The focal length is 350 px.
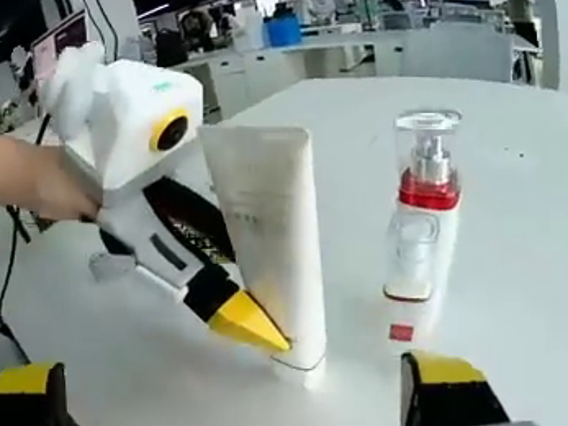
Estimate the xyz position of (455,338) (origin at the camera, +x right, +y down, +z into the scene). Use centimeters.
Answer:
(14.0, 9.8, 23.7)

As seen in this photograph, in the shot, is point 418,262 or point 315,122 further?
point 315,122

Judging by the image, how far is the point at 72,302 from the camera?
340 millimetres

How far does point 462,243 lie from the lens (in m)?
0.33

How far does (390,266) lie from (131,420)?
21.7cm

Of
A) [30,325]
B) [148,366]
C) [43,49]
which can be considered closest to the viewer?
[148,366]

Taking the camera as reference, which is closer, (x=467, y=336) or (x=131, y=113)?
(x=131, y=113)

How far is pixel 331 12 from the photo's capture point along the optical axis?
15.873 feet

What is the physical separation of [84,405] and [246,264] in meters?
0.20

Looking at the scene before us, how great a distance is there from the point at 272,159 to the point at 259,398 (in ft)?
0.58

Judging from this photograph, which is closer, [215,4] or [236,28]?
[236,28]

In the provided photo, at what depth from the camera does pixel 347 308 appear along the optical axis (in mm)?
287

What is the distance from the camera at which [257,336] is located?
0.589 ft

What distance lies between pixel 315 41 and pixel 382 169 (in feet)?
8.33

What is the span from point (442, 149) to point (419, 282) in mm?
73

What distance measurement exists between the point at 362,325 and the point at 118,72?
0.822ft

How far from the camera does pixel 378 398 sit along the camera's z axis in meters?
0.21

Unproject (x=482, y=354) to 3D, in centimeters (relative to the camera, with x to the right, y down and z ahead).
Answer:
(15.6, 10.6, 21.7)

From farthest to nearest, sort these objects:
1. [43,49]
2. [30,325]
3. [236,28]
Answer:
1. [236,28]
2. [43,49]
3. [30,325]

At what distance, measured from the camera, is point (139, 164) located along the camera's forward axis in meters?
0.16

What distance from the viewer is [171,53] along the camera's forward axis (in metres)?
3.29

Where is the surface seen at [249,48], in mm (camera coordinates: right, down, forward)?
(-270, -1467, 2819)

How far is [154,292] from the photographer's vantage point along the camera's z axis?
342 mm
